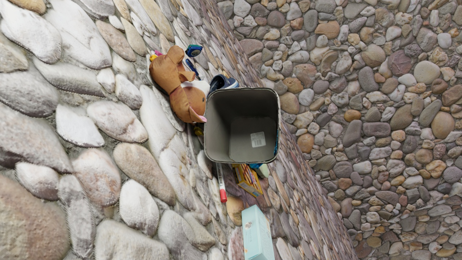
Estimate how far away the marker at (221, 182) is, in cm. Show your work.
Opposite edges: (218, 162), (224, 203)
Physical size across the line of sight: about 11.0 cm
Size in pixels = sqrt((224 - 218)^2 + (203 - 162)^2) = 41 px
Focal length: about 330 px
Distance = focal length * physical size / size in pixels = 330 * 11.0 / 41 = 88.5 cm
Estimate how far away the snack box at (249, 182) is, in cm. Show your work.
Opposite edges: (243, 164), (255, 197)
Physical size across the line of sight: about 11.6 cm
Size in pixels = sqrt((255 - 243)^2 + (197 - 164)^2) = 35 px
Distance = focal length * physical size / size in pixels = 330 * 11.6 / 35 = 109.4 cm
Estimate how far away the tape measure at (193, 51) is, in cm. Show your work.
Opposite edges: (185, 51), (201, 51)
Physical size across the line of sight: about 6.1 cm
Size in pixels = 201 - 185 = 16 px
Distance = focal length * physical size / size in pixels = 330 * 6.1 / 16 = 125.8 cm
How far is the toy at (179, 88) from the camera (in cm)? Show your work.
Opposite edges: (160, 55), (206, 122)
Physical size across the line of sight: about 20.6 cm
Size in pixels = sqrt((206 - 160)^2 + (122 - 55)^2) = 81 px
Distance = focal length * physical size / size in pixels = 330 * 20.6 / 81 = 83.9 cm
